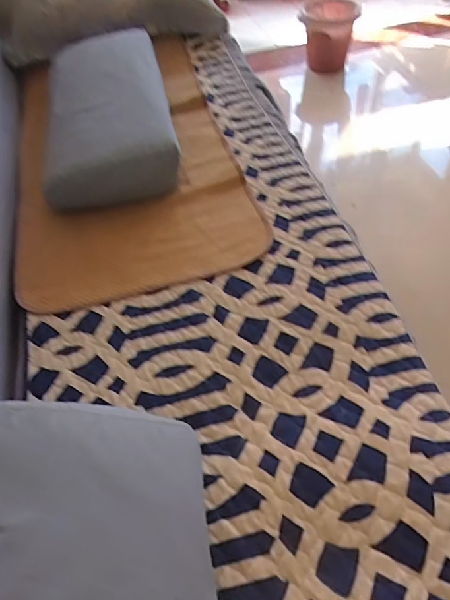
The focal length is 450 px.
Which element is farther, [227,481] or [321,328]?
[321,328]

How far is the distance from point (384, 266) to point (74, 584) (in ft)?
5.992

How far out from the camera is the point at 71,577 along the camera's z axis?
45.5 centimetres

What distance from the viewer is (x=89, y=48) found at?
47.12 inches

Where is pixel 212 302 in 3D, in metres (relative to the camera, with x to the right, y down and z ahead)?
(-0.026, 0.006, 0.892)

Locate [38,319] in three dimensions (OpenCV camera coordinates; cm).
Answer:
(-37.1, 3.9, 89.1)

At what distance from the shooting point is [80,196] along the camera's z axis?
1064mm

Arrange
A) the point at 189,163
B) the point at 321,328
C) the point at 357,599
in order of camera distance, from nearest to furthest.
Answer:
the point at 357,599
the point at 321,328
the point at 189,163

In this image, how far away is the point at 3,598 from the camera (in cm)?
42.3

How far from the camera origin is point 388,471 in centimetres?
66.2

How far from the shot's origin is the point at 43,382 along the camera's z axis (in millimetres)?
807

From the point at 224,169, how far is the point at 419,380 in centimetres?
67.3

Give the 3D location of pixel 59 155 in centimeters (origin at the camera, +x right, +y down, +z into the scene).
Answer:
(-38.9, -33.8, 105.2)

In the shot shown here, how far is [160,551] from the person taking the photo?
51.3 cm

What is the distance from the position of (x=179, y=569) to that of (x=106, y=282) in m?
0.582

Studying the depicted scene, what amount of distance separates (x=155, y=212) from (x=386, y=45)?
2.145 m

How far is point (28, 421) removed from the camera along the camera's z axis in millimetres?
546

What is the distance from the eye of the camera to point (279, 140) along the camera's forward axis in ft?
3.957

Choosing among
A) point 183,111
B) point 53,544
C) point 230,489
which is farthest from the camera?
point 183,111

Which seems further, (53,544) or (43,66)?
(43,66)

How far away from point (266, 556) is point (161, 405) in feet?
0.917

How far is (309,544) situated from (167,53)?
53.28 inches
